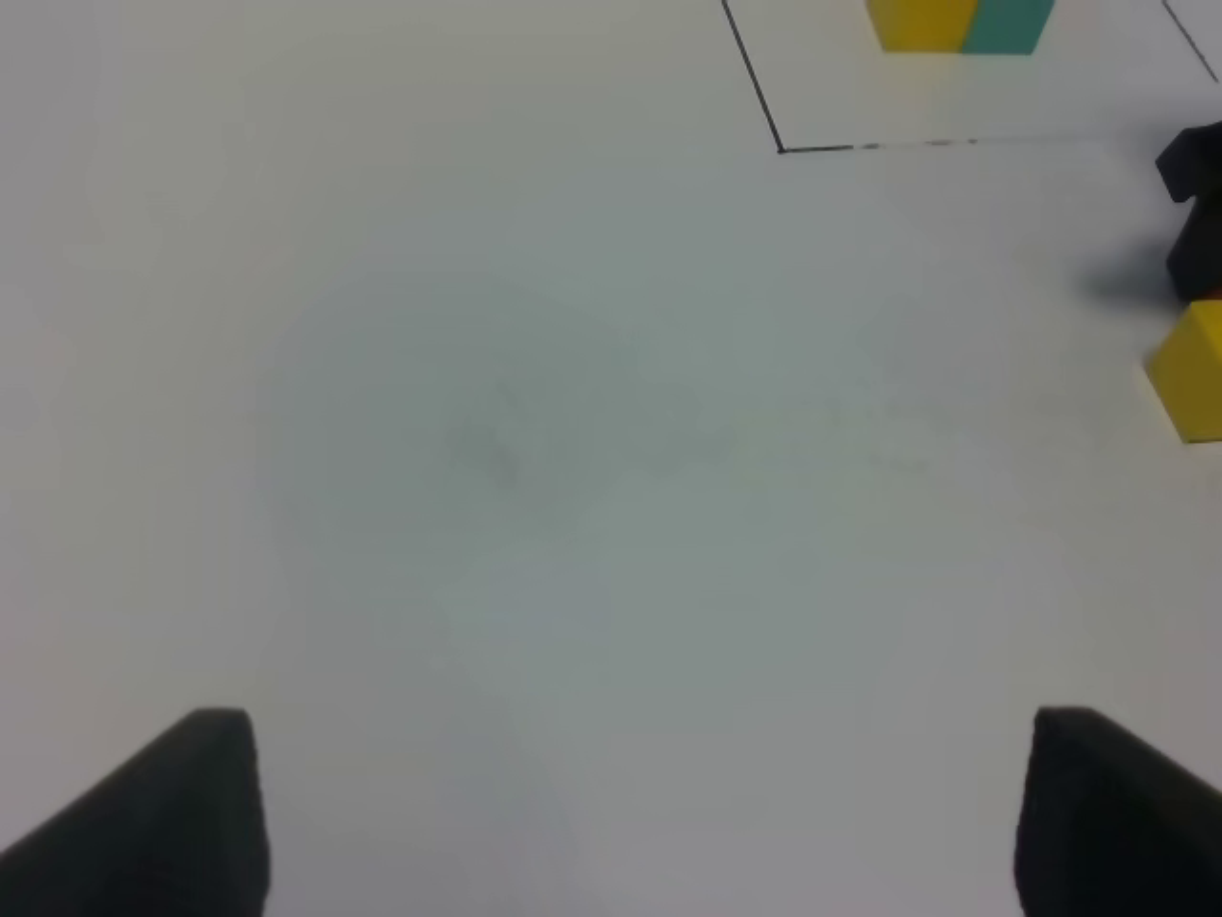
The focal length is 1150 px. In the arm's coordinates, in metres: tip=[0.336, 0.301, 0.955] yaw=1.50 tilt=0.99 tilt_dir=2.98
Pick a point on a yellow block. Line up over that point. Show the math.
Yellow block: at (1194, 375)
Spot straight below the gripper: below the image
Error right in the image ≈ 0.238 m
Error up in the image ≈ 0.220 m
Image right, in the arm's axes = (cos(yaw), sin(yaw)) = (cos(1.50), sin(1.50)) = (0.071, 0.997)
Image up, in the arm's axes = (-sin(yaw), cos(yaw)) = (-0.997, 0.071)
Move = error right × image right + error up × image up = 0.238 × (0.071, 0.997) + 0.220 × (-0.997, 0.071) = (-0.202, 0.253) m
Target = tip + move = (0.336, 0.301) + (-0.202, 0.253) = (0.134, 0.554) m
Length of the move = √((-0.202)² + 0.253²) = 0.324 m
Lined up before moving (within 0.02 m)? 0.324 ≥ 0.02, so no
